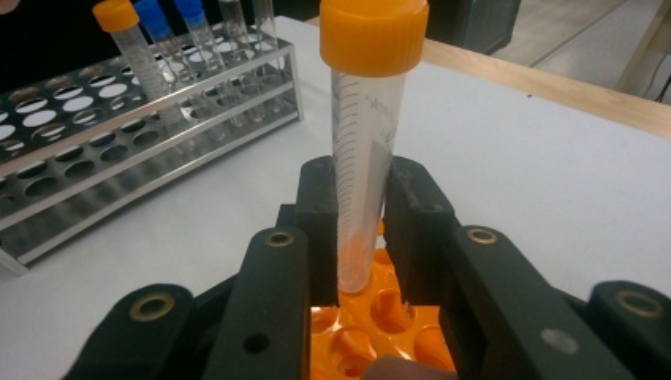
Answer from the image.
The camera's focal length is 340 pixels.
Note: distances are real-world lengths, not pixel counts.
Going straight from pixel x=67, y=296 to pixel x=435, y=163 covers 267 mm.
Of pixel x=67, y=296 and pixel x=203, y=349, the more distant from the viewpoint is pixel x=67, y=296.
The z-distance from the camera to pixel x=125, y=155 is 238 mm.
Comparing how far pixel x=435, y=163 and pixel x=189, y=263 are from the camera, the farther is pixel x=435, y=163.
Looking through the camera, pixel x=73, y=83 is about 257 mm away.
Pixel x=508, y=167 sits 264 mm from the camera.
